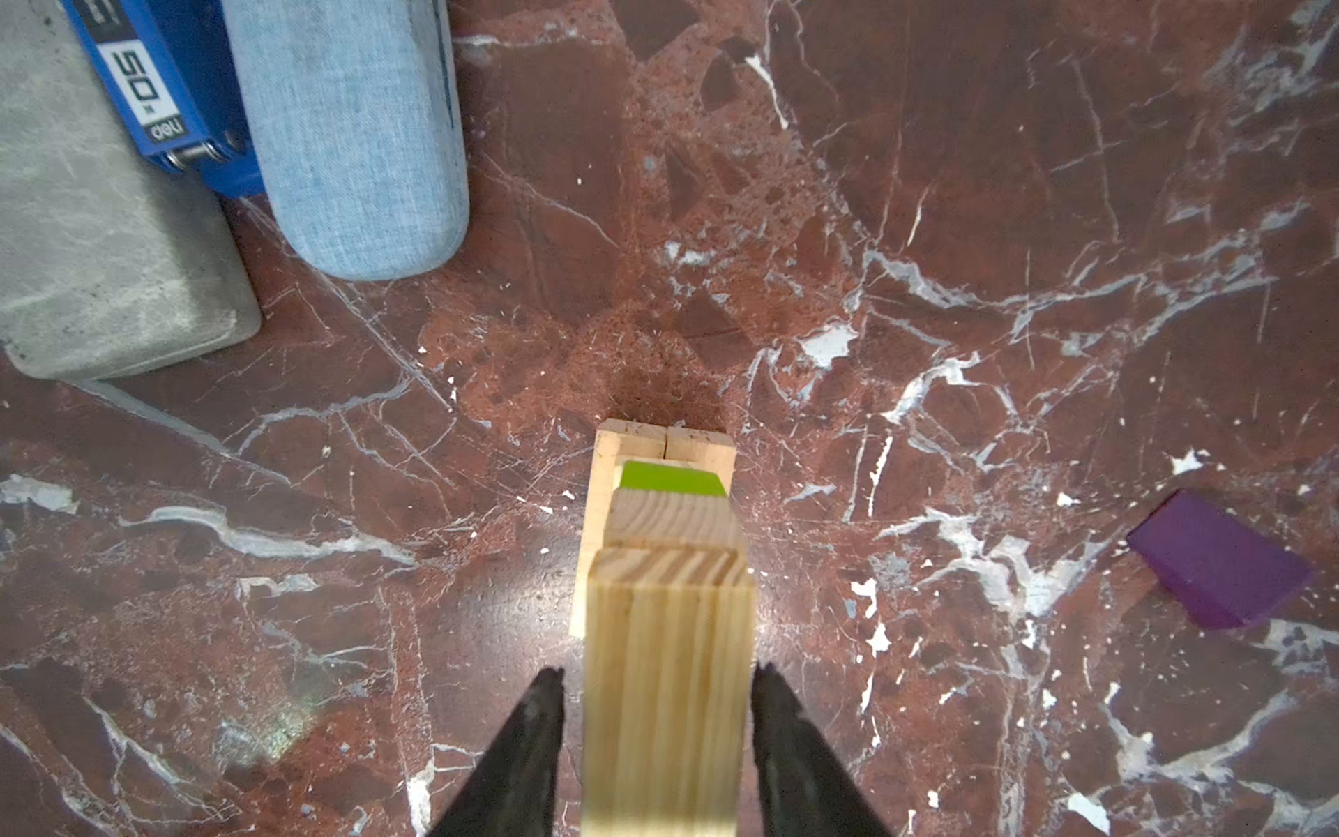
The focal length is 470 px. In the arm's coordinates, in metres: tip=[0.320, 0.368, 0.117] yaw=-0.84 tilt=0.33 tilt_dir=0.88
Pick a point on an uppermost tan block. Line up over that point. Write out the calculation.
Uppermost tan block: at (670, 616)
Where the gripper would land: (646, 691)
Error right in the image: about 0.004 m
Error up in the image: about 0.022 m
Image right, in the arm's axes = (cos(yaw), sin(yaw)) = (cos(-0.84), sin(-0.84)) = (0.667, -0.745)
Image up, in the arm's axes = (-sin(yaw), cos(yaw)) = (0.745, 0.667)
Move = error right * image right + error up * image up = 0.004 * (0.667, -0.745) + 0.022 * (0.745, 0.667) = (0.019, 0.012) m
Target = tip + move = (0.320, 0.368) + (0.019, 0.012) = (0.339, 0.380) m
Distance to move = sqrt(0.019^2 + 0.012^2) = 0.022 m
Lined up to begin with (within 0.02 m)? 0.022 >= 0.02, so no
